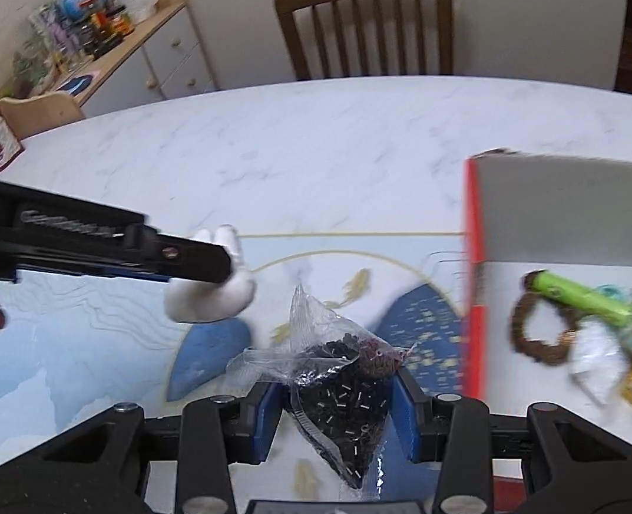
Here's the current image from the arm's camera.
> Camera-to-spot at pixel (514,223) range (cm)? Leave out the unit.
31.1
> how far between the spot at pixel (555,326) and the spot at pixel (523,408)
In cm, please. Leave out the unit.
7.2
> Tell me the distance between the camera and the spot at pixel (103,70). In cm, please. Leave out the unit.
83.0
